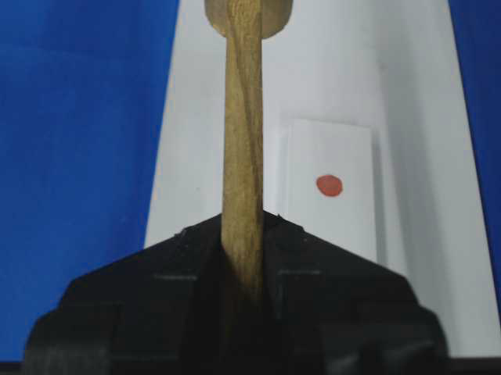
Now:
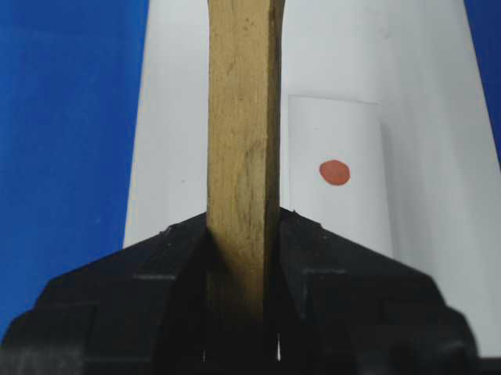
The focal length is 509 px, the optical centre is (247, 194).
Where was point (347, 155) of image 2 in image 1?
[341, 171]
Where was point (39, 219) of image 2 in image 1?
[72, 218]
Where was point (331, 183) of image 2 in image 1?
[325, 195]
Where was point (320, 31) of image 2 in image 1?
[322, 60]
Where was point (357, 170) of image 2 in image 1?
[349, 184]
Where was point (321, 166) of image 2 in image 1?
[317, 179]
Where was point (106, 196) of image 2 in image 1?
[130, 200]
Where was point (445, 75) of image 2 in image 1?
[432, 102]
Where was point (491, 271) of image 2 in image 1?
[465, 277]
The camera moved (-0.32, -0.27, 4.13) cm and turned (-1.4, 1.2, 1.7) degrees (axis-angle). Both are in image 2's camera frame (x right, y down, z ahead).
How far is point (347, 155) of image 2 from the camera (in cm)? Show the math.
Match in image 1: (341, 171)
Lens distortion: small
Corrected for the turn = (341, 171) rotated by (1.4, -1.2, -1.7) degrees = (329, 156)
Disparity in x = 329 - 347 = -18 px
Pixels from centre = 329 - 247 = 82 px
Depth = (focal length * move right - pixels from centre * move ahead) / disparity = (509 * (-0.32) - 82 * 4.13) / (-18) = (-162.88 - 338.66) / (-18) = -501.54 / (-18) = 27.9 cm
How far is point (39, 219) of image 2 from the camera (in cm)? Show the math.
Match in image 1: (72, 218)
Lens distortion: small
Corrected for the turn = (72, 218) rotated by (1.4, -1.2, -1.7) degrees = (61, 211)
Disparity in x = 61 - 39 = 22 px
Pixels from centre = 61 - 247 = -186 px
Depth = (focal length * move right - pixels from centre * move ahead) / disparity = (509 * (-0.32) - (-186) * 4.13) / 22 = (-162.88 - (-768.18)) / 22 = 605.3 / 22 = 27.5 cm
